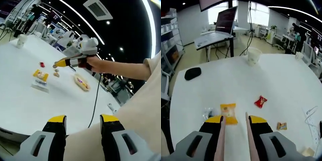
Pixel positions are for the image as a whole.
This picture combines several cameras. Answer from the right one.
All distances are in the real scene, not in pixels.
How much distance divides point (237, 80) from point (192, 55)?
99.43 inches

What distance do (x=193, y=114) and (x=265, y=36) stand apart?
4.378m

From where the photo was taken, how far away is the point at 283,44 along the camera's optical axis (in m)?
2.933

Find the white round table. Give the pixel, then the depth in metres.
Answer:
(228, 80), 0.303 metres

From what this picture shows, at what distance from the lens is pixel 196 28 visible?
249.7cm

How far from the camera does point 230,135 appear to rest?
16.2 centimetres

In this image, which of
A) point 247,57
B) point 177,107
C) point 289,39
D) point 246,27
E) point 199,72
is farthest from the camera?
point 246,27

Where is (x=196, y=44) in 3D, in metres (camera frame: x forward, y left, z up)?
(0.374, 0.302, 0.255)

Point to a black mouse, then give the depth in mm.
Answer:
[192,73], 292 mm

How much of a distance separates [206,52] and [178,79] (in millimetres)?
511

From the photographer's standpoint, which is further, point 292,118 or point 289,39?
point 289,39

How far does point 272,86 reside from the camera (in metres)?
0.299

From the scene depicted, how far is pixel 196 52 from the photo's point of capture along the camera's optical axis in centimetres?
211.9

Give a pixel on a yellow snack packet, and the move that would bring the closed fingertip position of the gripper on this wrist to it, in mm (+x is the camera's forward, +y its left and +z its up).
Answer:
(228, 113), offset (66, 37, -38)

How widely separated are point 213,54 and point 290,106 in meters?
2.251

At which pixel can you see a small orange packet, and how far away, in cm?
[281, 125], 17.8 cm

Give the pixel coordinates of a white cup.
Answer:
(253, 55)

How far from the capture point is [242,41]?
9.938 ft

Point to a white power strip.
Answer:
[310, 115]

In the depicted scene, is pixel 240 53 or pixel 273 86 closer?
pixel 273 86

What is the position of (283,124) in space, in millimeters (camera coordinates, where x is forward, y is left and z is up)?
(180, -153, -152)

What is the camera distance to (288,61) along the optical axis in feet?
1.614

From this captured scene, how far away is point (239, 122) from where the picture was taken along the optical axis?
7.58 inches
